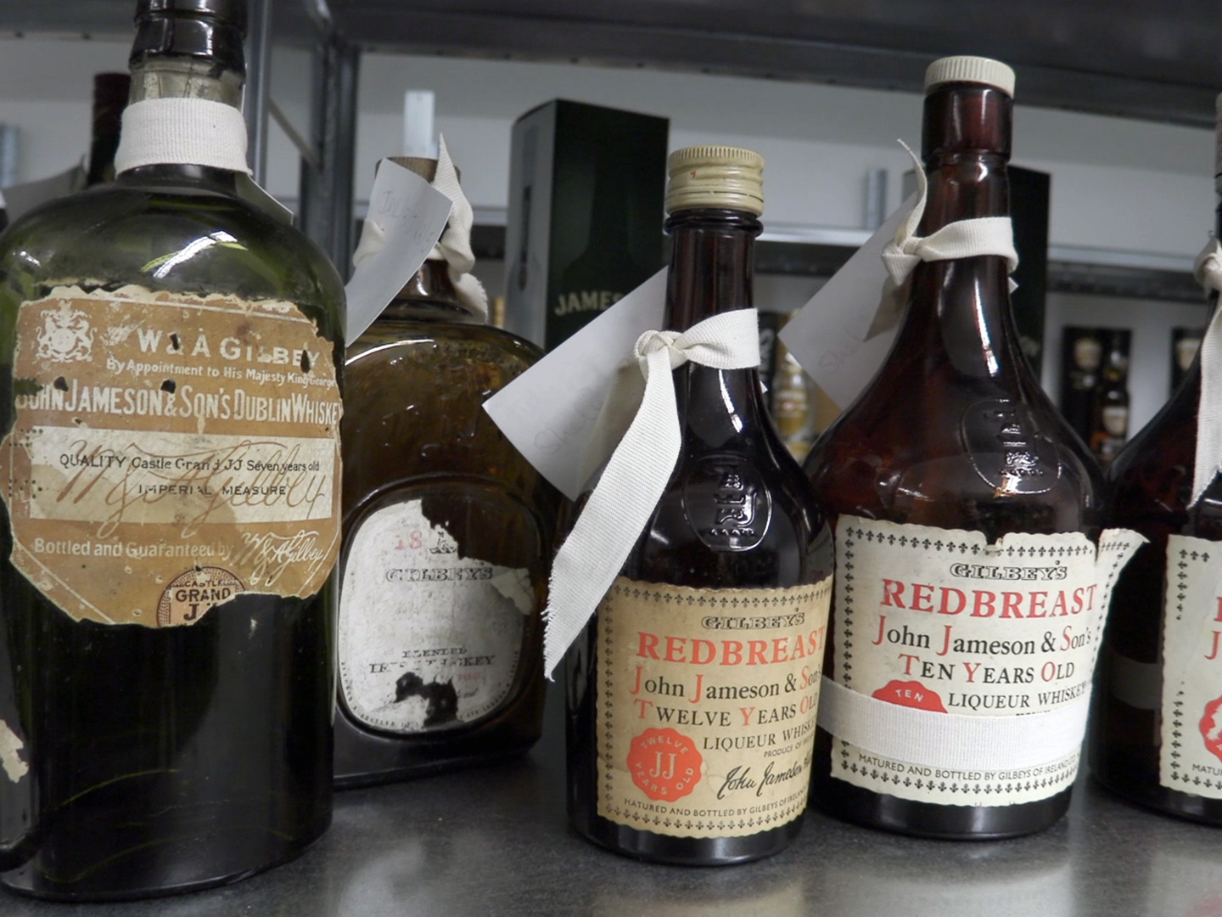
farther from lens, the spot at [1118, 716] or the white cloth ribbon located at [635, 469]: The spot at [1118, 716].
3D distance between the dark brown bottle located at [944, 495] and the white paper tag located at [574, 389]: 5.1 inches.
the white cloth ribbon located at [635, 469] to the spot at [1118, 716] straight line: 8.6 inches.
